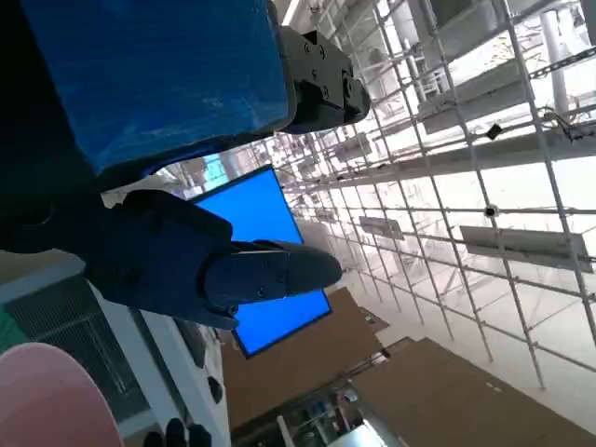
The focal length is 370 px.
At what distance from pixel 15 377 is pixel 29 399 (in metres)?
0.046

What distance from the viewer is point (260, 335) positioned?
121.5cm

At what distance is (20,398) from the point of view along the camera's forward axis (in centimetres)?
27.7

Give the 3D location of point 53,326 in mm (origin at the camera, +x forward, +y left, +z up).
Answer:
(1109, 746, -308)

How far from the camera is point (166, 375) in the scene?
0.984 meters

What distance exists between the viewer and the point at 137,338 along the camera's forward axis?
3.065ft

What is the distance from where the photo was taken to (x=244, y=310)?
1.195 m

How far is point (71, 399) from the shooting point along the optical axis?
0.315 m

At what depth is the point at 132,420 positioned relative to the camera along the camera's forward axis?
1169mm

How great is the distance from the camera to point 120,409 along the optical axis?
3.855 ft

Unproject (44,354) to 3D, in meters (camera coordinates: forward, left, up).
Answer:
(0.266, 0.186, -0.095)

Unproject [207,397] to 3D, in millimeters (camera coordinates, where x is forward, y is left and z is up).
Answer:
(1024, 253, -483)

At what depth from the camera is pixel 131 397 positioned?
1.190 m
